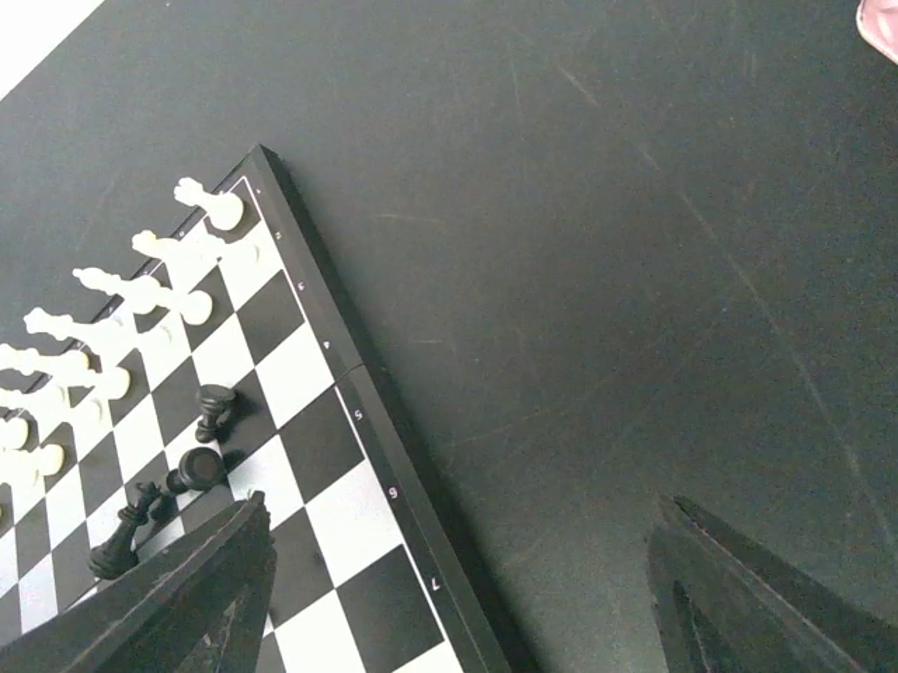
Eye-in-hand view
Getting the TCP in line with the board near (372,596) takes 27 mm to the left and 82 mm down.
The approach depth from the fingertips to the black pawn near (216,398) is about 116 mm.
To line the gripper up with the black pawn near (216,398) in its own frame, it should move 97 mm to the left and 48 mm down.
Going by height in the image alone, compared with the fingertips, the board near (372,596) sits lower.
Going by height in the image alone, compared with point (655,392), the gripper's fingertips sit lower.
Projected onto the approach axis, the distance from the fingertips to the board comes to 52 mm.
